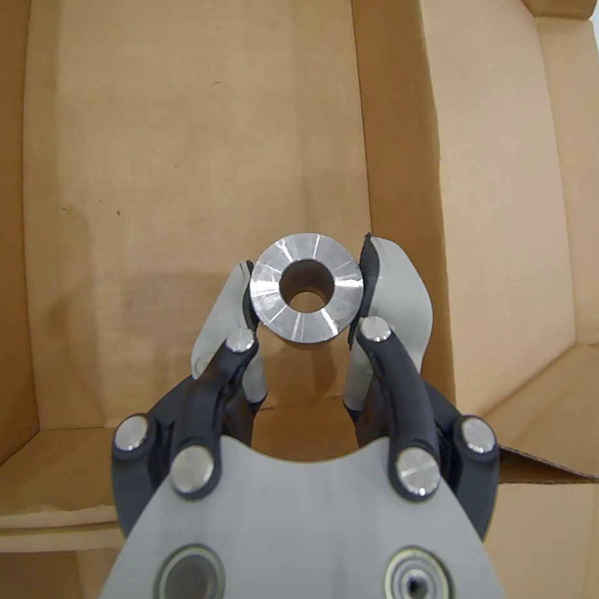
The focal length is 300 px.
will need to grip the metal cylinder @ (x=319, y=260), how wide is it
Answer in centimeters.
3.9 cm
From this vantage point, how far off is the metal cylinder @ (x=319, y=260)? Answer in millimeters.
108 mm
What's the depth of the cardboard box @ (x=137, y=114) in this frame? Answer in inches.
6.8 in
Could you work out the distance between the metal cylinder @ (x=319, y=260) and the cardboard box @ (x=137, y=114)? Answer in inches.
6.0 in
